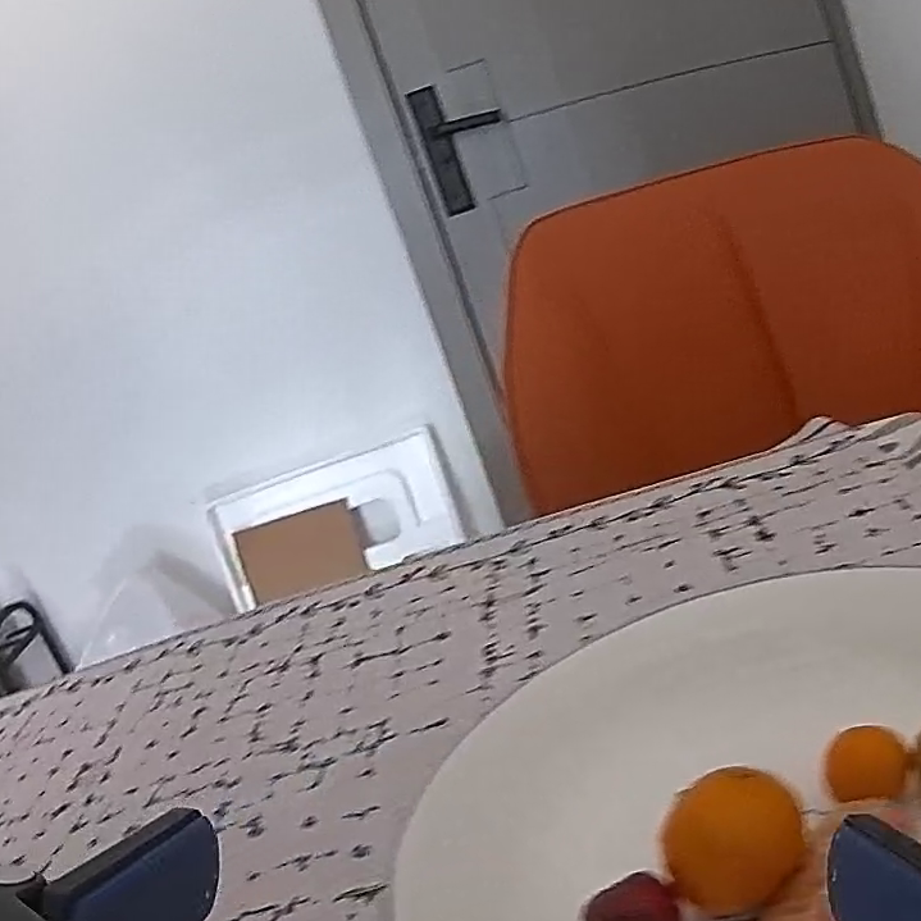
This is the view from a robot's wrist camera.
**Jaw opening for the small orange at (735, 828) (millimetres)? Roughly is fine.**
About 36 millimeters.

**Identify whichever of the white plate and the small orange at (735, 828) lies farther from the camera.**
The more distant is the white plate.

